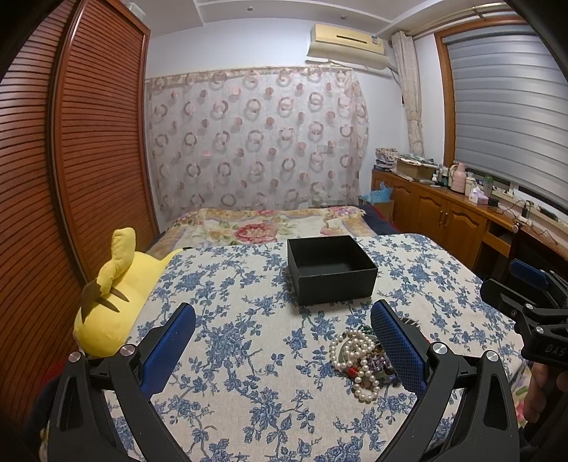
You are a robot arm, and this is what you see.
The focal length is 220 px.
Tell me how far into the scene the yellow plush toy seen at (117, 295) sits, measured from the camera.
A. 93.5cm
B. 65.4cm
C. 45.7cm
C
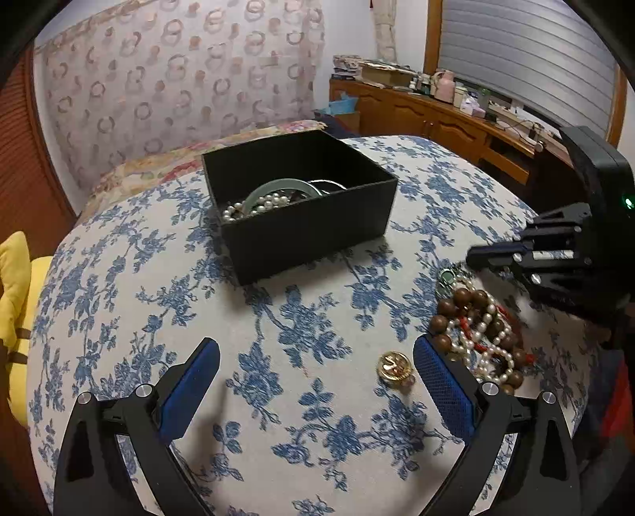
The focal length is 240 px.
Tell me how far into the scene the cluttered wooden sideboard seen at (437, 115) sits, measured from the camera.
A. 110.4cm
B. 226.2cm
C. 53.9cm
A
